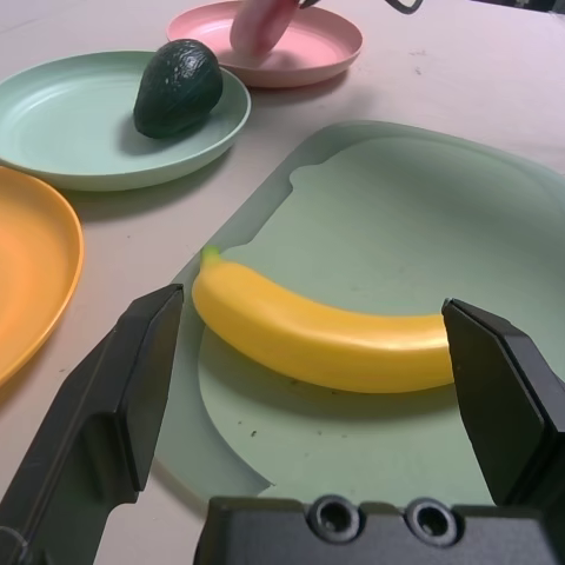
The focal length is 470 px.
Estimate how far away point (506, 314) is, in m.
0.236
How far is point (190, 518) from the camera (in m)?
0.161
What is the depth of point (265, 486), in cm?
16.6
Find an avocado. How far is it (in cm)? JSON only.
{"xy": [183, 79], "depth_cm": 32.6}
